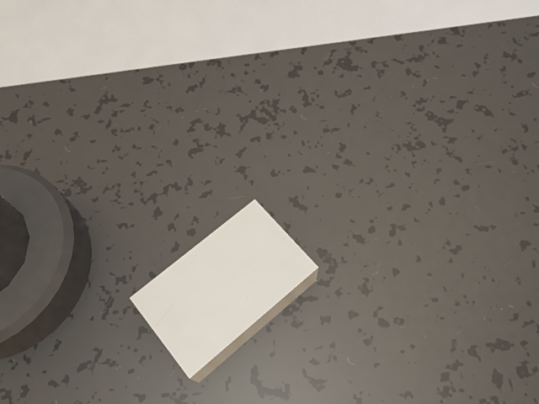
| the block at [225, 290] depth value | 26 centimetres |
| the spot at pixel [536, 140] or the spot at pixel [375, 352] nearer camera | The spot at pixel [375, 352] |
| the spot at pixel [1, 225] camera depth | 24 centimetres |
| camera range to the spot at pixel [220, 337] | 25 centimetres |
| the spot at pixel [288, 199] distance to camera | 31 centimetres |
